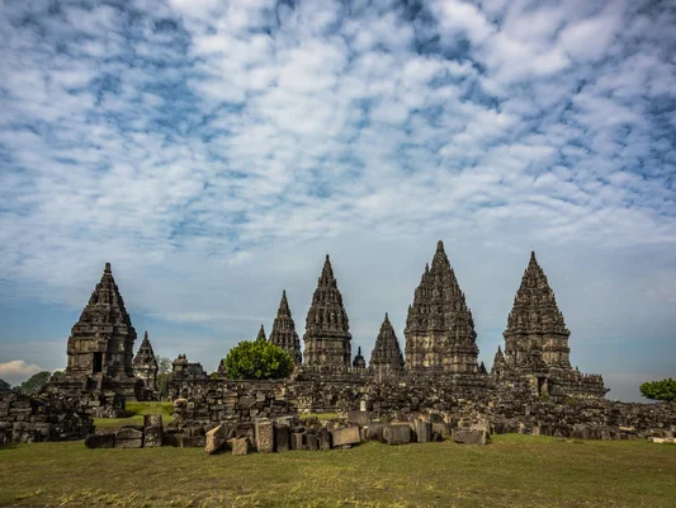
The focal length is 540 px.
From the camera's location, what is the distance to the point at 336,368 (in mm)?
52194

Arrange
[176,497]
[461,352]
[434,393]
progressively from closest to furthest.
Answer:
[176,497] → [434,393] → [461,352]

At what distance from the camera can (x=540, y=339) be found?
56.2m

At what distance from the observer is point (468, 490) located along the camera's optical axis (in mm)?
8444

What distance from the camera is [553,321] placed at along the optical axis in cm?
5615

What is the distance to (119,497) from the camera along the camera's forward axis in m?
7.78

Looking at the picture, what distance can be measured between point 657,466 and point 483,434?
3949 millimetres

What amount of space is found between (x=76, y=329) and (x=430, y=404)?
22.4 metres

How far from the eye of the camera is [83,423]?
55.9 ft

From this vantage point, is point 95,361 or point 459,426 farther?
point 95,361

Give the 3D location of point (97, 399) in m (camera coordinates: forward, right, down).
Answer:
(24.81, -10.98, 6.65)

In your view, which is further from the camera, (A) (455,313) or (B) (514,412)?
(A) (455,313)

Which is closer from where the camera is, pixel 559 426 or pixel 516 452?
pixel 516 452

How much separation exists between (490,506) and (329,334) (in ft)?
173

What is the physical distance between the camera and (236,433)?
41.3ft

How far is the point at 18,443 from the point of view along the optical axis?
44.1 ft

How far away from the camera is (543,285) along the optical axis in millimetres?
59148

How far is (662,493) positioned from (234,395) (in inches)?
653

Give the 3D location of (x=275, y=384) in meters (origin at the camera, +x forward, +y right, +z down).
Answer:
(39.76, -4.56, 9.61)

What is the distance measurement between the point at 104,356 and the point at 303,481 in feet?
91.3

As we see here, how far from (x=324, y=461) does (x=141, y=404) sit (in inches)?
746

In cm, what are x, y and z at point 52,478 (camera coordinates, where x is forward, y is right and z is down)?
(906, -474, 373)

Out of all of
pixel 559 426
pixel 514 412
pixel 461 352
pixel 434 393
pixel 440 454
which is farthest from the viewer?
pixel 461 352
